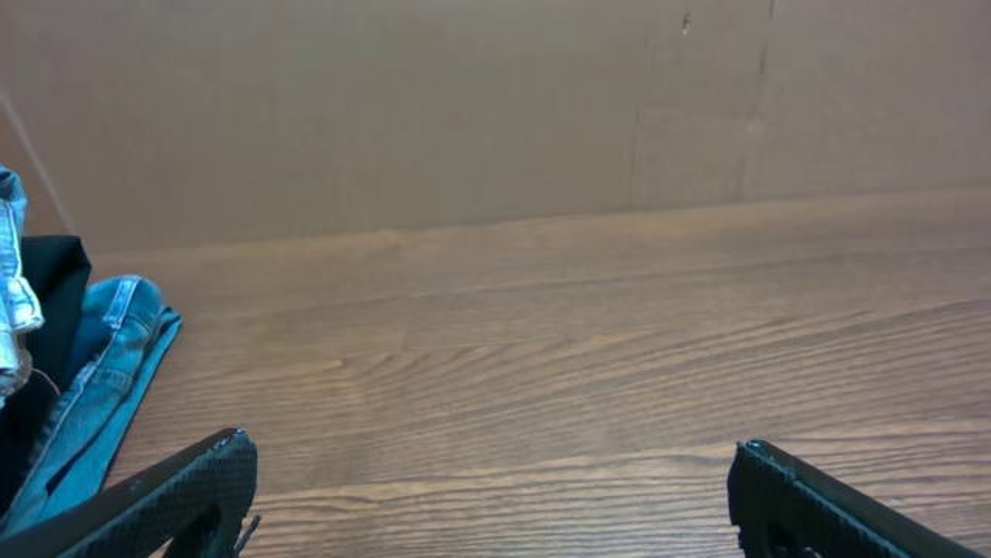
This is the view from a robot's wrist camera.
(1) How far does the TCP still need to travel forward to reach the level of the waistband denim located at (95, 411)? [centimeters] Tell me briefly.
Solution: Close to 18.0 cm.
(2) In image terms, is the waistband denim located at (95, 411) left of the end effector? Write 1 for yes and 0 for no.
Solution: 1
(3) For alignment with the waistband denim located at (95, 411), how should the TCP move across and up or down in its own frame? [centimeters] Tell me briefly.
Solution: Move the gripper 25.9 cm left and 14.6 cm down.
